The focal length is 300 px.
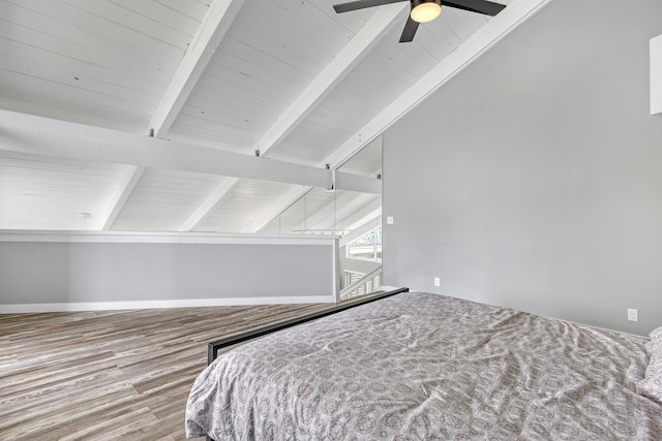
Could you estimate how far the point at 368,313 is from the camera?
1.65 m

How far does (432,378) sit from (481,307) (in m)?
1.04

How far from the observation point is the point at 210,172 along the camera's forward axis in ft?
12.3

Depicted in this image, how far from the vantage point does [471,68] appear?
363 cm

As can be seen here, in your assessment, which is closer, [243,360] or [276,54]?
[243,360]

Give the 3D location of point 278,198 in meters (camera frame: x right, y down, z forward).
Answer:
(-1.01, -0.42, 5.79)

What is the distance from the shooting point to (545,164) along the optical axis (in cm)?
303

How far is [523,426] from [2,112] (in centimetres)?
407

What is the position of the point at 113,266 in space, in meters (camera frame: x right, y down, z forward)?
(-2.63, 0.56, 3.62)

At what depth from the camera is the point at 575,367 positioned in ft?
3.66

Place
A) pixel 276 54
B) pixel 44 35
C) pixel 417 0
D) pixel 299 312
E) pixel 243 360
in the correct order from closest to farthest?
1. pixel 243 360
2. pixel 417 0
3. pixel 44 35
4. pixel 276 54
5. pixel 299 312

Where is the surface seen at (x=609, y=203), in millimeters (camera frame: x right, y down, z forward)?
(2454, -146, 2646)

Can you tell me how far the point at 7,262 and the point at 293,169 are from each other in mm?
3477

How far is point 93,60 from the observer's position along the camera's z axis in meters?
2.61

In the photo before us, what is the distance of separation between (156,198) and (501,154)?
4.75m

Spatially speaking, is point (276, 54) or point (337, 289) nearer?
point (276, 54)

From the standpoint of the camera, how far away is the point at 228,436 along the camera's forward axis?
105 cm

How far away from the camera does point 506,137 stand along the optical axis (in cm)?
332

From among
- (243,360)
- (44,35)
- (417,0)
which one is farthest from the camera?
(44,35)

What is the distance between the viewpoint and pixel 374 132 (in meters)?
4.52

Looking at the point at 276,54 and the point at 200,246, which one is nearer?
the point at 276,54

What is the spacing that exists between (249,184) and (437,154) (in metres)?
2.99

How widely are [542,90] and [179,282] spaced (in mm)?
4649
